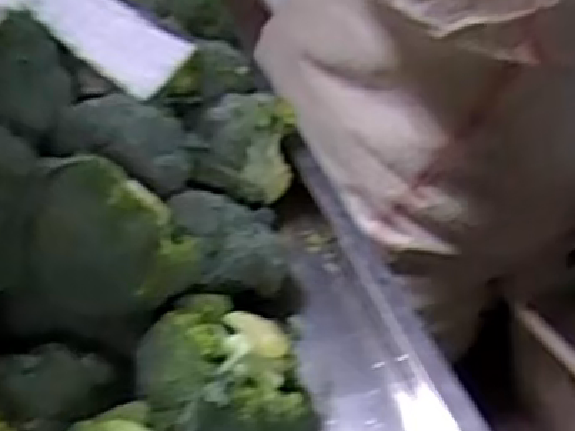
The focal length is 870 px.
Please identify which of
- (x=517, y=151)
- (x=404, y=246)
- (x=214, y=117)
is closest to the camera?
(x=214, y=117)

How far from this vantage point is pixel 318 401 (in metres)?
0.657

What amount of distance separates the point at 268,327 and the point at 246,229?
5.20 inches

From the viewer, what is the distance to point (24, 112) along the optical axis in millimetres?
653

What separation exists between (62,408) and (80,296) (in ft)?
0.253

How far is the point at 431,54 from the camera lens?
1105mm

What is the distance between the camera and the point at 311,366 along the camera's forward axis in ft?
2.190

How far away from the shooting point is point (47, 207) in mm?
535

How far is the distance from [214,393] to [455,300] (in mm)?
857

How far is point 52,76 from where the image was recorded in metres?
0.709

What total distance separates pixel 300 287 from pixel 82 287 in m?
0.208

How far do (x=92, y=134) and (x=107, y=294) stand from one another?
14.1 centimetres

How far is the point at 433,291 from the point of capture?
1.308 m

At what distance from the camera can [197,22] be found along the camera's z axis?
3.084 feet

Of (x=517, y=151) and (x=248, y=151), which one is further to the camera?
(x=517, y=151)

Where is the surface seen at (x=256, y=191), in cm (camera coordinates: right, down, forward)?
(-2.8, -2.1, 79.1)

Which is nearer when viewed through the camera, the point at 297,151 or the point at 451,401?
the point at 451,401

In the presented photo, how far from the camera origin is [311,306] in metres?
0.721

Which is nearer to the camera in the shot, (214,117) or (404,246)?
(214,117)

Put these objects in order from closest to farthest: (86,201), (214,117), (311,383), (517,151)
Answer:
(86,201)
(311,383)
(214,117)
(517,151)

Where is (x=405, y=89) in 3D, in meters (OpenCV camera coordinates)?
(0.162, -0.173, 1.199)

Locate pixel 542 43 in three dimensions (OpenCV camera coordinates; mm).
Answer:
(281, -189, 959)

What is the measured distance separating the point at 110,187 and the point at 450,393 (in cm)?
27.0
